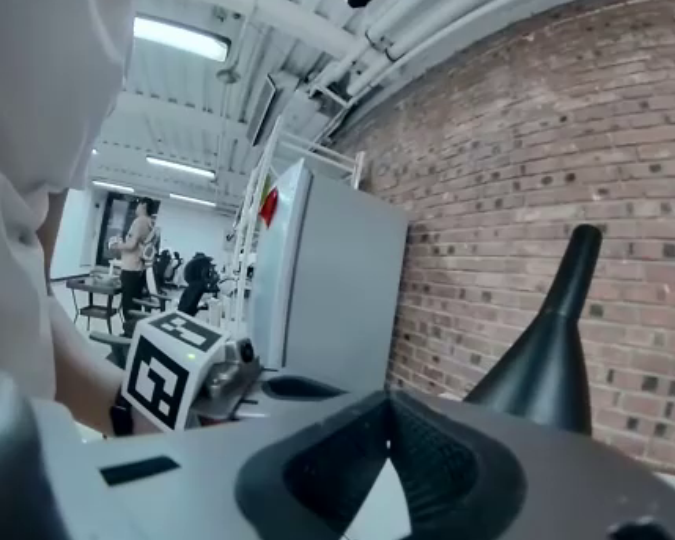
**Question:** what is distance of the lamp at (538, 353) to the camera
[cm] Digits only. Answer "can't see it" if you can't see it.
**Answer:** 17.4

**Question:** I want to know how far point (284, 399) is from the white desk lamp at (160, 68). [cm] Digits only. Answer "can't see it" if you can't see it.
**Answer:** can't see it

